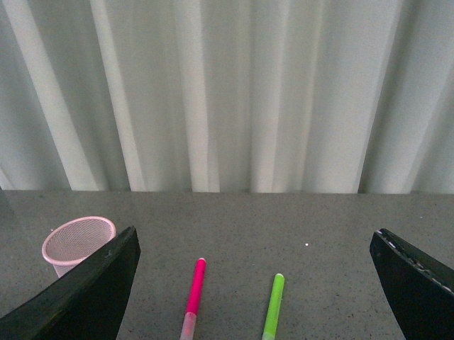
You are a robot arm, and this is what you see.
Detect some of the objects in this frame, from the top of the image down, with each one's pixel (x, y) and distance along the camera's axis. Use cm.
pink mesh basket: [69, 244]; 40.5 cm
pink marker: [195, 295]; 39.8 cm
green marker: [272, 314]; 37.0 cm

